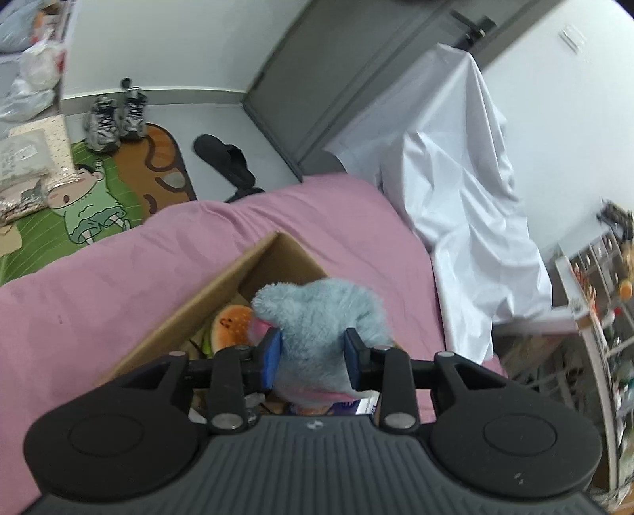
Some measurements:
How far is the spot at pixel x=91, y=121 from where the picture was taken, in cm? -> Approx. 65.5 cm.
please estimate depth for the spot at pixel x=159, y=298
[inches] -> Approx. 8.7 in.
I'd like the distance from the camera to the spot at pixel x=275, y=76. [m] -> Approx. 1.161 m.
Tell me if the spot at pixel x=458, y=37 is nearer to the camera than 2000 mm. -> Yes.
